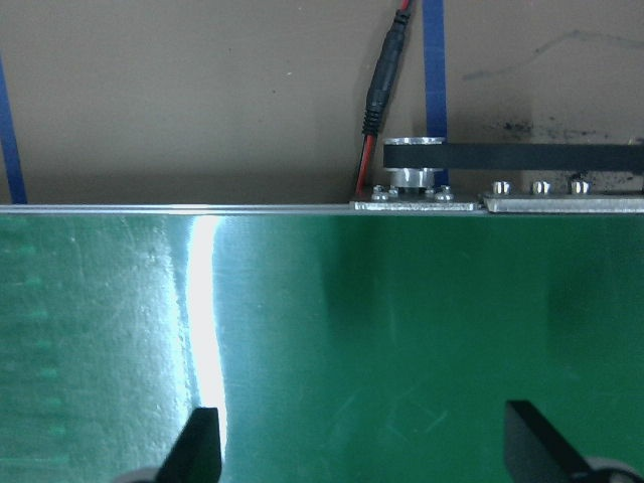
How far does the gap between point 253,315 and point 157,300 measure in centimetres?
4.3

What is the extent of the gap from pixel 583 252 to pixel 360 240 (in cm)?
8.3

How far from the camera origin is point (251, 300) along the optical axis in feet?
0.65

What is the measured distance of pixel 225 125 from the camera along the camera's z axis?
0.25 m

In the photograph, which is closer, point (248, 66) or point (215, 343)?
point (215, 343)

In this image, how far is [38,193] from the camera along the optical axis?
274 millimetres

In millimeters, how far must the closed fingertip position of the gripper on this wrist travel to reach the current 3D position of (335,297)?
49

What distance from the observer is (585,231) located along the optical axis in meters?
0.17

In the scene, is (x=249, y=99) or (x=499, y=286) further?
(x=249, y=99)

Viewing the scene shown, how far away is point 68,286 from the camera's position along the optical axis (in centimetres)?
20.9

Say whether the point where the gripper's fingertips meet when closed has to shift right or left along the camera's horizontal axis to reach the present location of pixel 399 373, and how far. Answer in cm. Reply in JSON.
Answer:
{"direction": "right", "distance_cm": 1.9}

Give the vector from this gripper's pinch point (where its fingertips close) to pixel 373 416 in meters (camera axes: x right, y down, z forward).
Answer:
(0.009, 0.016, 0.040)

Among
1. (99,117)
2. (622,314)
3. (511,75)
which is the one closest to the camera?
(622,314)

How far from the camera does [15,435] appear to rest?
22.9 centimetres

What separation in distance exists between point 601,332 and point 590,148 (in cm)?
7.1

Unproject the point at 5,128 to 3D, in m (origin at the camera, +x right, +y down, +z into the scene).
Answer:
(-0.188, -0.064, 0.269)

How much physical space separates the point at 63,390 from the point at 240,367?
0.295 feet

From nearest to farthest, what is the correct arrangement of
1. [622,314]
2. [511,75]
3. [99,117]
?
[622,314] < [511,75] < [99,117]

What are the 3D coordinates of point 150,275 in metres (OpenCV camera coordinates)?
(-0.077, 0.016, 0.201)

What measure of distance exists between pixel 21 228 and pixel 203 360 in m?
0.10

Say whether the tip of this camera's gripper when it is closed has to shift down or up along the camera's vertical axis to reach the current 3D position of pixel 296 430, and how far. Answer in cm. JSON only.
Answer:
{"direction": "down", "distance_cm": 2.5}

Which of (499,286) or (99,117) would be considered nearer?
(499,286)

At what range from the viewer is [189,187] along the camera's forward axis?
0.857 feet

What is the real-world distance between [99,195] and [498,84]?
0.23 metres

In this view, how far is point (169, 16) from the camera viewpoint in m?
0.24

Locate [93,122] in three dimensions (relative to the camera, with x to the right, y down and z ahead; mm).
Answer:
(-132, -65, 261)

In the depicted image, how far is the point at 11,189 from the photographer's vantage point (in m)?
0.28
